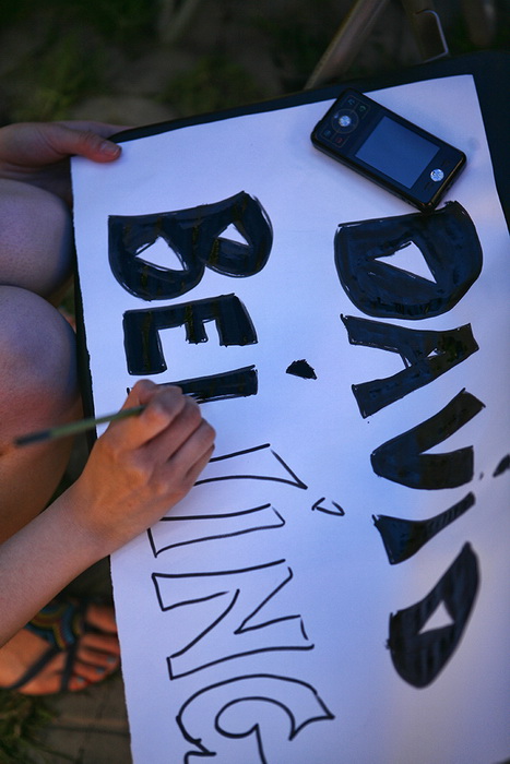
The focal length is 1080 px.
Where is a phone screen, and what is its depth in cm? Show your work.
Location: (396, 152)
Edges: (366, 140), (427, 164)
Size in pixels = √((427 − 366)² + (164 − 140)²) = 66 px
Real size ≈ 4.6 cm
Depth = focal length × real size ÷ size in pixels = 1080 × 4.6 ÷ 66 = 75.3 cm
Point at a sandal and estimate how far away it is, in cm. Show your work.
Location: (58, 636)
Edges: (19, 689), (75, 599)
Size in pixels = √((75 − 19)² + (689 − 599)²) = 106 px
Real size ≈ 10.1 cm
Depth = focal length × real size ÷ size in pixels = 1080 × 10.1 ÷ 106 = 102.9 cm
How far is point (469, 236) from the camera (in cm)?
73.3
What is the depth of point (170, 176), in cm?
77.2
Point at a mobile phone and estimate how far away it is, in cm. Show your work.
Location: (388, 150)
Edges: (324, 115), (451, 183)
Size in pixels = √((451 − 324)² + (183 − 115)²) = 144 px
Real size ≈ 10.0 cm
Depth = focal length × real size ÷ size in pixels = 1080 × 10.0 ÷ 144 = 75.0 cm
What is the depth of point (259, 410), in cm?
71.7
